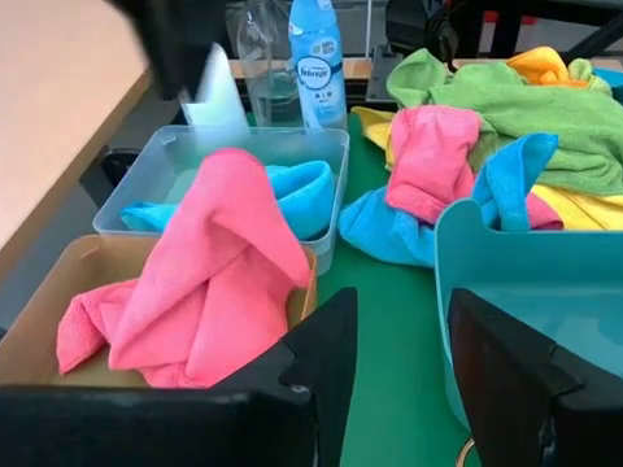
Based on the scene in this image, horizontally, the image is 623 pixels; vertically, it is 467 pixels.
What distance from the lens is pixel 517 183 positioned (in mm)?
353

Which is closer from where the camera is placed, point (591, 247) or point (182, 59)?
point (182, 59)

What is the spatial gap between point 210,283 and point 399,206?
0.657 ft

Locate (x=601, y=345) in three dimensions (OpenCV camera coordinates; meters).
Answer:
(0.267, 0.104, 0.358)

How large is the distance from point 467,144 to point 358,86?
1.019 feet

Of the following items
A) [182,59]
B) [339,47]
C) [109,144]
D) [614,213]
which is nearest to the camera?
[182,59]

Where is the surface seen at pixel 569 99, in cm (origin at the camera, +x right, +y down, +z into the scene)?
(29.4, -15.4, 45.1)

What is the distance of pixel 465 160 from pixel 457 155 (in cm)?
1.1

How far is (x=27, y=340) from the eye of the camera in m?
0.402

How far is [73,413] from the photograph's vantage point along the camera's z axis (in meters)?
0.037

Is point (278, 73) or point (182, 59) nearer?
point (182, 59)

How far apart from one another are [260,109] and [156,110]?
0.805 ft

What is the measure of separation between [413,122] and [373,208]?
102mm

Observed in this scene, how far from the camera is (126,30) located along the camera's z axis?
94.6cm

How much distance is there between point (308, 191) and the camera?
1.480ft

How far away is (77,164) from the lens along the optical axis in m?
0.644

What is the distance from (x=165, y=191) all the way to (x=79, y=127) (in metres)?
0.244

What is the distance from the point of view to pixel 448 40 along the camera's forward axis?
542 mm

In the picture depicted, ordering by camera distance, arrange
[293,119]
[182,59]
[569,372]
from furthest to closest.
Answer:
[293,119] > [182,59] > [569,372]

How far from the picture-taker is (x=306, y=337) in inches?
3.02

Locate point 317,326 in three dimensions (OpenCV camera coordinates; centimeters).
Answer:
(0.1, 1.8, 8.2)

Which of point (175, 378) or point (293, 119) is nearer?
point (175, 378)

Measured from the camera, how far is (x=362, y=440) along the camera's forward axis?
0.342m
